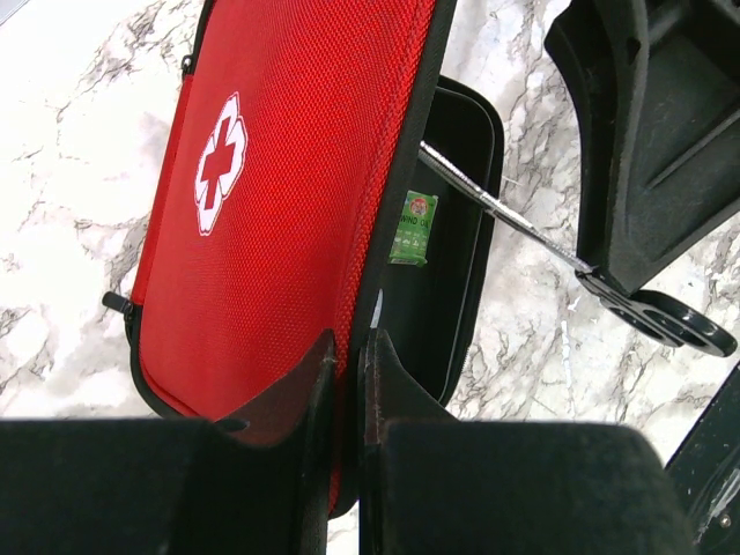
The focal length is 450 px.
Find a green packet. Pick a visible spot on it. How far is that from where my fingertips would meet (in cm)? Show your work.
Where the fingertips would meet: pixel (352, 340), depth ≈ 14.9 cm
Green packet: pixel (417, 216), depth ≈ 37.7 cm
Forward = object depth − fingertip depth = 37.7 − 14.9 = 22.8 cm
Right of the fingertips ≈ 4.4 cm
Down from the fingertips ≈ -7.4 cm
Straight-line distance = √(forward² + right² + down²) = √(22.8² + 4.4² + (-7.4)²) = 24.4 cm
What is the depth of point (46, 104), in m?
0.37
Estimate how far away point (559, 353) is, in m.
0.43
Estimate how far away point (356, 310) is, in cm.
13.2
